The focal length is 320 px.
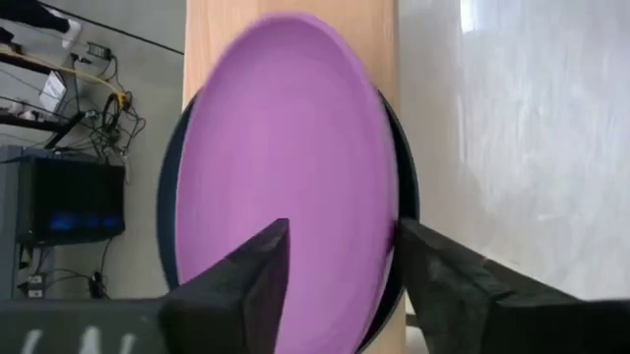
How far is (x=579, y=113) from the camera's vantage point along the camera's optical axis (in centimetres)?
25.6

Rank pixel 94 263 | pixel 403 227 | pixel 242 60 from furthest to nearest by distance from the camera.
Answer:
1. pixel 94 263
2. pixel 242 60
3. pixel 403 227

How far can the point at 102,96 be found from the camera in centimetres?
232.0

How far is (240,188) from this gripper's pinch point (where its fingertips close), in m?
0.106

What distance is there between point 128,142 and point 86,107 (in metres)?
0.688

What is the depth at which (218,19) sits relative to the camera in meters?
0.271

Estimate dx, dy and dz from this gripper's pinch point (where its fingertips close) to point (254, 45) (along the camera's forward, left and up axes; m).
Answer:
(0.069, 0.046, 0.095)

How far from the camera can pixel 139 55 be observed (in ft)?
7.012

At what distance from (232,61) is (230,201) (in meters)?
0.085

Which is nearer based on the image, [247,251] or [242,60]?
[247,251]

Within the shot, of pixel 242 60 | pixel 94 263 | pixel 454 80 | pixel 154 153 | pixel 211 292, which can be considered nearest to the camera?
pixel 211 292

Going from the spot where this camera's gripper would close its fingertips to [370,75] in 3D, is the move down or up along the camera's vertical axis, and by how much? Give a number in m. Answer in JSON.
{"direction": "up", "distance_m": 0.082}

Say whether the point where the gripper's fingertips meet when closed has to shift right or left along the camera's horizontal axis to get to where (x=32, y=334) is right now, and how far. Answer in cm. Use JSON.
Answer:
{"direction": "left", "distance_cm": 4.3}

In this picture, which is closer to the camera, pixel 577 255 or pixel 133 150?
pixel 577 255

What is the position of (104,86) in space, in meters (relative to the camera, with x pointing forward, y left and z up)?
(2.325, 1.569, 0.694)

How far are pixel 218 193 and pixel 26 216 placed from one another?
84.89 inches

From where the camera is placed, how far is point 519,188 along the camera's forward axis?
27.4 cm

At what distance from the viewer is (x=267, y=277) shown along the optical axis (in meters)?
0.076

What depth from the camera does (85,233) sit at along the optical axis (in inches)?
77.05

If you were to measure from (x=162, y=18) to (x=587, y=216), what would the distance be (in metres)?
2.388

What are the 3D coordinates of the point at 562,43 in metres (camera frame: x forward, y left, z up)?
(0.265, -0.206, 0.115)

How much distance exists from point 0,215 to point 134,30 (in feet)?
4.561

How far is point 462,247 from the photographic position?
7.8cm

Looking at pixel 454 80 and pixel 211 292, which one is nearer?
pixel 211 292

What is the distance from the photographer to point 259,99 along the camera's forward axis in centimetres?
18.8

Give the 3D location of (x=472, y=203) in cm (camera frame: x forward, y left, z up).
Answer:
(29.2, -14.3, -2.1)
